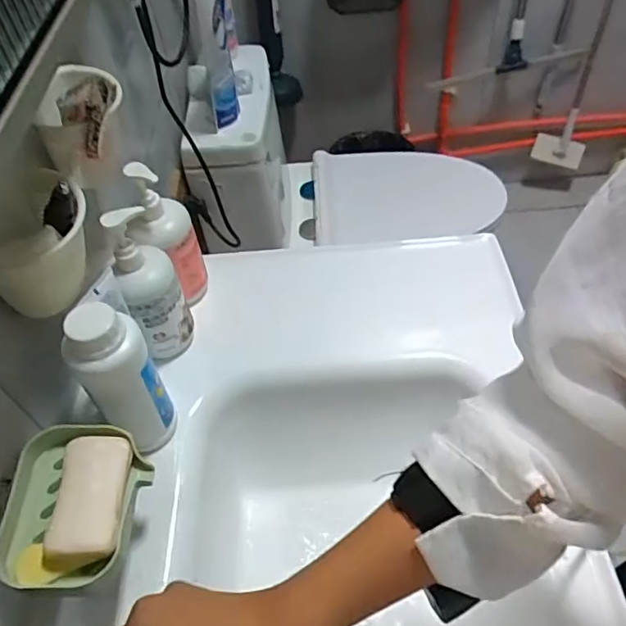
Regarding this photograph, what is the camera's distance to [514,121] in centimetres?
174.0

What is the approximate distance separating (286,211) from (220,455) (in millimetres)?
808

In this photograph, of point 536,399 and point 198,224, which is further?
point 198,224

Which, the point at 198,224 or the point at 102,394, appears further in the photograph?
the point at 198,224

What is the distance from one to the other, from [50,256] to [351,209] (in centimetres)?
98.5

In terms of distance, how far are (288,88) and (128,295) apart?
1166 mm

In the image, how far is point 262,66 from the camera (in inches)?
48.62

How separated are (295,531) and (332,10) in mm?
1262

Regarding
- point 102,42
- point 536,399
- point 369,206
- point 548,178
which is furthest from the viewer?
point 548,178

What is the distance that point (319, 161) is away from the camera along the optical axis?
55.27 inches

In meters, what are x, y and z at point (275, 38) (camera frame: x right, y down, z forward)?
(-0.094, -0.691, 1.396)

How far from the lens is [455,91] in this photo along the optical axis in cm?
160.3

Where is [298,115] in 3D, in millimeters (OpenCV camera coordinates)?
(-39, -540, 1522)

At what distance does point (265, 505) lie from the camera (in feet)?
2.159

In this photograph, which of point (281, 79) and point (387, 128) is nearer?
point (281, 79)

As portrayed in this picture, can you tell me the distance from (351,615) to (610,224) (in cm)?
23.6

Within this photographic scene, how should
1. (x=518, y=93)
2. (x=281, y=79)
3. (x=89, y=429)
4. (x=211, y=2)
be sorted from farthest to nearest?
(x=518, y=93)
(x=281, y=79)
(x=211, y=2)
(x=89, y=429)

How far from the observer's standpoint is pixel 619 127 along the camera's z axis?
1.798 m

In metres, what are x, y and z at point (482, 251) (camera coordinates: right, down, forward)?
(0.230, -0.084, 0.754)

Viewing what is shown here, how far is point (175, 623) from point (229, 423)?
35.5cm

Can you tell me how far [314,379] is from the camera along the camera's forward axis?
635 mm

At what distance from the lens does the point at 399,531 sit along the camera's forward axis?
290 mm

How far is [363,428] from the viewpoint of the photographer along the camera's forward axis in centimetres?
63.8
